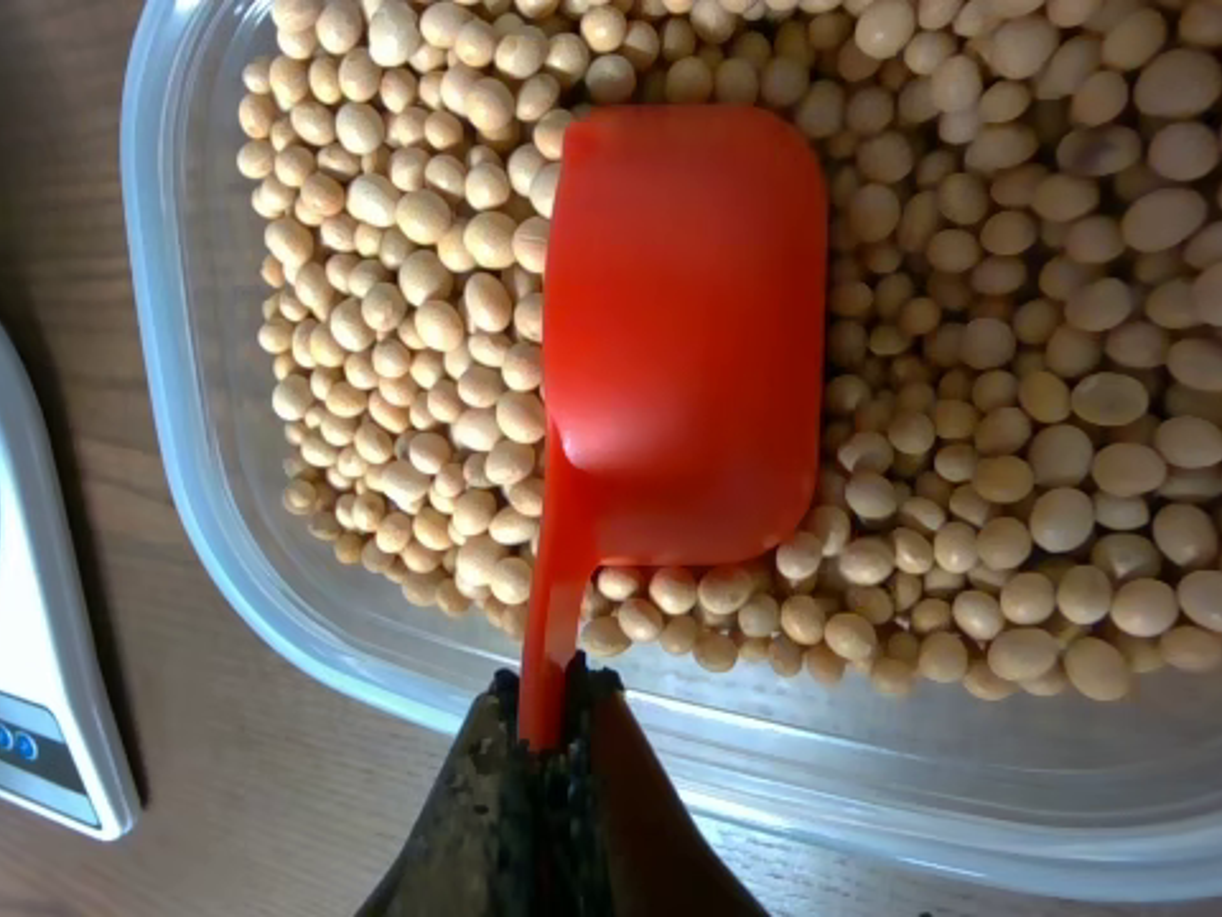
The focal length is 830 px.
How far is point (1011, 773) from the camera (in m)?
0.096
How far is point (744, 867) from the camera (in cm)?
19.2
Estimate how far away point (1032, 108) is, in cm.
9.0
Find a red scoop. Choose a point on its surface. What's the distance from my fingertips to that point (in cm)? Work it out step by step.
Where the fingertips would meet: pixel (519, 758), depth ≈ 9.5 cm
Red scoop: pixel (686, 255), depth ≈ 9.1 cm
Ahead = object depth − fingertip depth = 9.1 − 9.5 = -0.4 cm
Right of the fingertips ≈ 1.8 cm
Down from the fingertips ≈ -5.7 cm
Distance = √(ahead² + right² + down²) = √((-0.4)² + 1.8² + (-5.7)²) = 6.0 cm
